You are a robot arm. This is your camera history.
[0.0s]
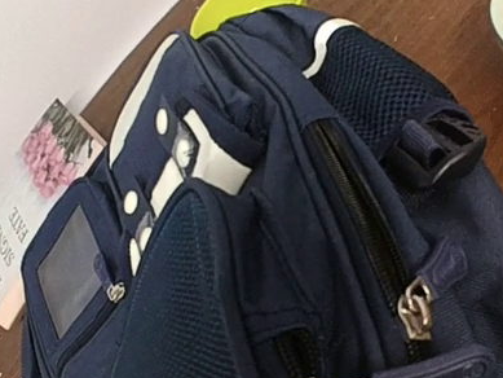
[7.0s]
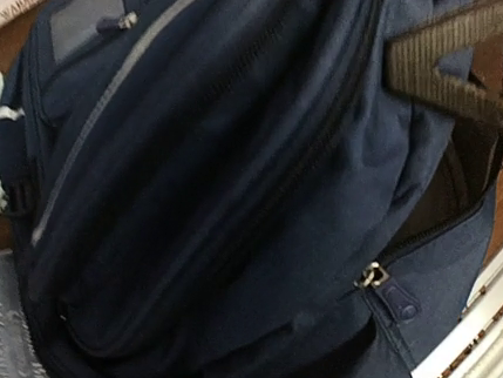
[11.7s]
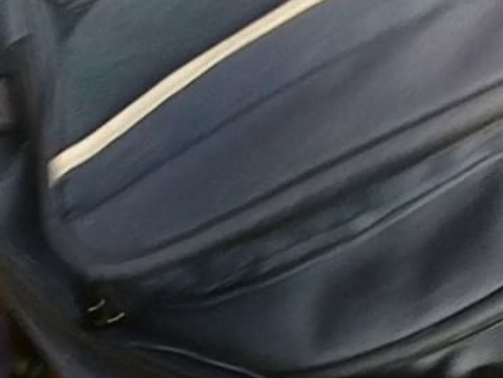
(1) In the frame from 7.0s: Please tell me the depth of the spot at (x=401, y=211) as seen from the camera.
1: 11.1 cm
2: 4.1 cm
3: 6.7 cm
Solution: 1: 11.1 cm
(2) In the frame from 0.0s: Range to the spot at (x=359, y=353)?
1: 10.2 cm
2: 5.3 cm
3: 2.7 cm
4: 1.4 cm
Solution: 1: 10.2 cm
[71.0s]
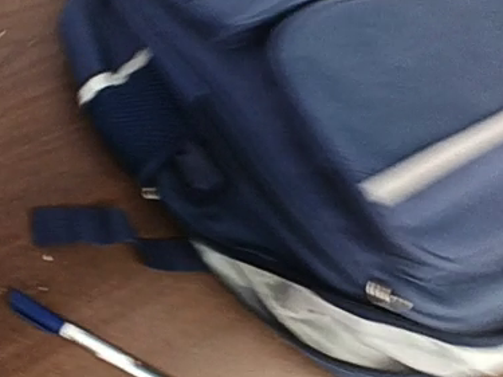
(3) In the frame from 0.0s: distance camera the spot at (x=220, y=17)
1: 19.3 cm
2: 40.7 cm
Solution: 2: 40.7 cm
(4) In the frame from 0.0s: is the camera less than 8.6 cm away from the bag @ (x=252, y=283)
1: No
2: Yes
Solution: 1: No
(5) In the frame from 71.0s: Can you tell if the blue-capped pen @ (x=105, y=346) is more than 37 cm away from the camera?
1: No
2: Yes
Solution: 1: No
